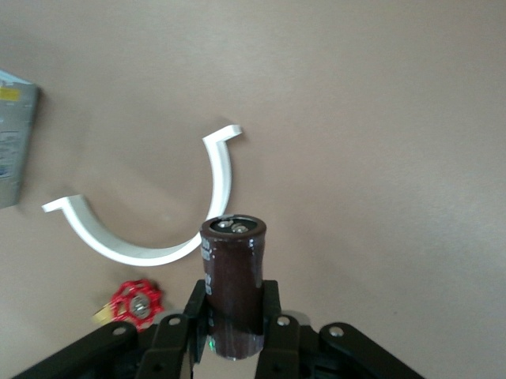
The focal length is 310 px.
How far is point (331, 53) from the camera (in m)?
0.241
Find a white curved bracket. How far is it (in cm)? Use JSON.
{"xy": [146, 256], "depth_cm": 28.8}
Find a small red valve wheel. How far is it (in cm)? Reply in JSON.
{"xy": [135, 302], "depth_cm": 28.3}
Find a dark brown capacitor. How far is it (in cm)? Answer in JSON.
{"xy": [232, 285], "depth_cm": 13.2}
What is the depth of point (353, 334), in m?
0.108
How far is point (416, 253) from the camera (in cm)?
26.3
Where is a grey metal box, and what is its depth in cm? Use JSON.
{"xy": [16, 138], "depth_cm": 28.8}
